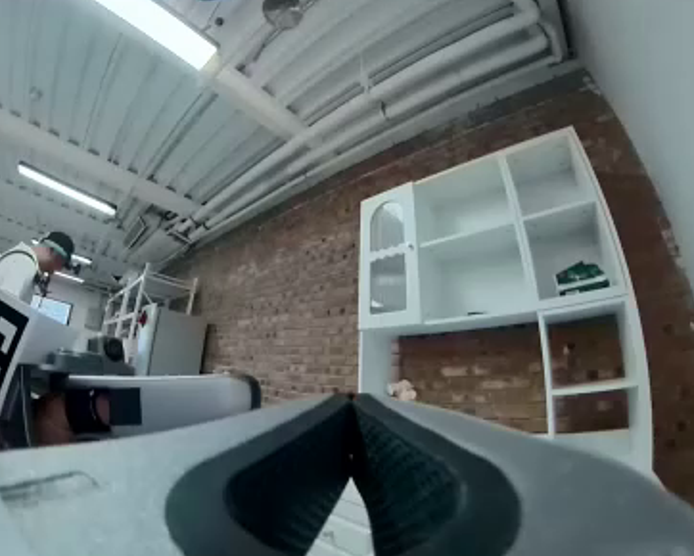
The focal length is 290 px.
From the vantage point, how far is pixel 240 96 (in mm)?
1720

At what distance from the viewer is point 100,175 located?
2523mm

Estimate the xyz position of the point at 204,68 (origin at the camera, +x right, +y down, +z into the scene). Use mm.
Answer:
(-875, -1241, 1390)

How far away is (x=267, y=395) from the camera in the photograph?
2043 mm

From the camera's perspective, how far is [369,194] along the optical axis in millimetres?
1949

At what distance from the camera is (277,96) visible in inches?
76.13

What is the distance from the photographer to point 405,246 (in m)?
1.231

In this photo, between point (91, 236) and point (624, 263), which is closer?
point (624, 263)

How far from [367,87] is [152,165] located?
2513 millimetres

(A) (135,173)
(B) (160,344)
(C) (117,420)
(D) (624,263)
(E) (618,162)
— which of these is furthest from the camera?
(A) (135,173)

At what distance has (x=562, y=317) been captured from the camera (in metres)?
0.867

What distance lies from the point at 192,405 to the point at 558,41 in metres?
1.935

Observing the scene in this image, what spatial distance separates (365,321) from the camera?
127.3cm

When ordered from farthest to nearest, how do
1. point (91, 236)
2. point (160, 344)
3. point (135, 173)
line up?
point (91, 236) > point (135, 173) > point (160, 344)

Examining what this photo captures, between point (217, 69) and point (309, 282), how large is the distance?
1570mm

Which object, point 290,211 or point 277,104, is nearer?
point 277,104

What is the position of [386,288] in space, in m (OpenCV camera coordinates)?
(0.171, 0.047, 1.260)

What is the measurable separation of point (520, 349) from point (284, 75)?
2.212 metres

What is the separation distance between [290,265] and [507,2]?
2352mm

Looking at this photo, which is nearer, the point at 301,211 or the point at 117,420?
the point at 117,420

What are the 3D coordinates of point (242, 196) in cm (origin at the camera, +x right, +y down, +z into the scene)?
(-98.2, -74.9, 256.6)

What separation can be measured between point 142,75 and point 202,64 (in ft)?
2.989

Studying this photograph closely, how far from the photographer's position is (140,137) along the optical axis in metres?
2.276
